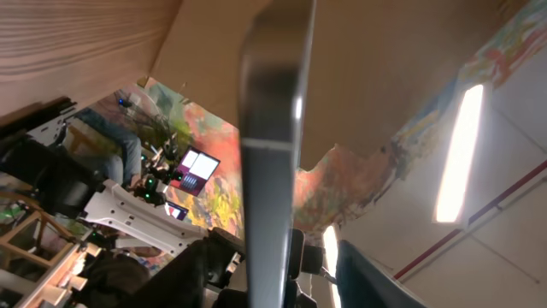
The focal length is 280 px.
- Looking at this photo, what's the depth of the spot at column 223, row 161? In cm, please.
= 271.2
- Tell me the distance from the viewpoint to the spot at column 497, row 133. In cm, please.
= 214.8
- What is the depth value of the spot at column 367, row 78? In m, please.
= 0.805
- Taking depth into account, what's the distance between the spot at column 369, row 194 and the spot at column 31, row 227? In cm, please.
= 284.9
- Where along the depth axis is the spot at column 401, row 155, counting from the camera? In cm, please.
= 267.1
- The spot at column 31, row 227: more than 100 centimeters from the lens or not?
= Yes
